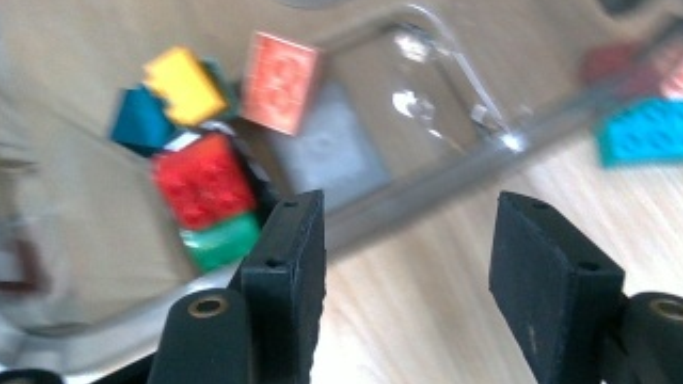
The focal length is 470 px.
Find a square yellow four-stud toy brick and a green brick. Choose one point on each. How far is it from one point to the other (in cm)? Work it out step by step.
Square yellow four-stud toy brick: pixel (178, 80), depth ~ 21.4 cm
Green brick: pixel (223, 244), depth ~ 21.2 cm
Difference across the image ~ 7.9 cm
Depth difference = 21.4 - 21.2 = 0.2 cm
Straight-line distance = sqrt(difference across the image**2 + depth difference**2) = sqrt(7.9**2 + 0.2**2) = 7.9 cm
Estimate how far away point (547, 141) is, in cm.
13.3
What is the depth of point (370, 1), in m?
0.291
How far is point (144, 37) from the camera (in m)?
0.292
